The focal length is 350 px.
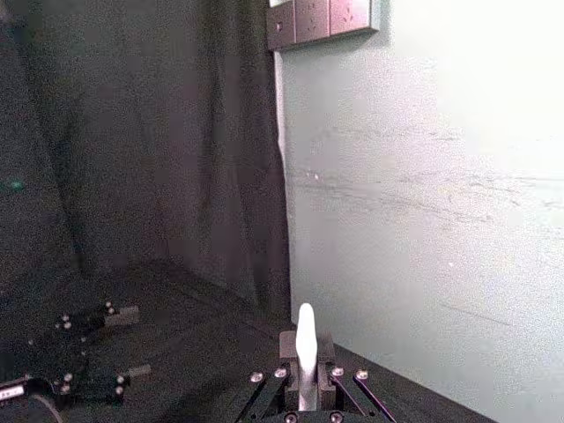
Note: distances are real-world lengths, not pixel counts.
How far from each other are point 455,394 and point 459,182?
44.6cm

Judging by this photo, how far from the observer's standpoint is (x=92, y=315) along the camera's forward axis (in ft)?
1.195

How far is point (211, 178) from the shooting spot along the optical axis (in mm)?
845

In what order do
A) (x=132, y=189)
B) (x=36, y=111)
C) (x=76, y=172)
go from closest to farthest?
(x=36, y=111), (x=76, y=172), (x=132, y=189)

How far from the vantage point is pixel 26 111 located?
2.018 ft

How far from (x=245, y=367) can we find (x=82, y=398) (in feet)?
0.699

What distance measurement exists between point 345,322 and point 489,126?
1.811 ft

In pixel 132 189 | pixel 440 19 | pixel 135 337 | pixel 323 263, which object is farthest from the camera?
pixel 323 263

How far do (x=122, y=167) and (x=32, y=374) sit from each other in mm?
526

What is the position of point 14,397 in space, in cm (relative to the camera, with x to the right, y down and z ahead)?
(-22.6, 15.8, 29.3)

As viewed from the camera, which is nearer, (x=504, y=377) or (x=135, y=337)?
(x=135, y=337)

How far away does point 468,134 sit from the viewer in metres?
0.596

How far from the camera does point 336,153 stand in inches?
30.91

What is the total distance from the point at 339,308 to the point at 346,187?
0.314 metres

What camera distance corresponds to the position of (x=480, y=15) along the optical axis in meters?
0.544

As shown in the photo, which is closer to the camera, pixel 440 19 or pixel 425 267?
pixel 440 19

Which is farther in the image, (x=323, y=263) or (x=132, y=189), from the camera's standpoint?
(x=323, y=263)

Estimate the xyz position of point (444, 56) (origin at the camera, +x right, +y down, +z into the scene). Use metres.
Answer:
(0.281, -0.267, 0.592)

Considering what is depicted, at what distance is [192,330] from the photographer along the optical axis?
55.0cm

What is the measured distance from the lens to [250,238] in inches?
35.92

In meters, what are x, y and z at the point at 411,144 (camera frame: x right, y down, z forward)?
(0.251, -0.129, 0.665)

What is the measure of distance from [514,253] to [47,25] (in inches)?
35.77

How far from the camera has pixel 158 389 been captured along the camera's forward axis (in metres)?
0.435
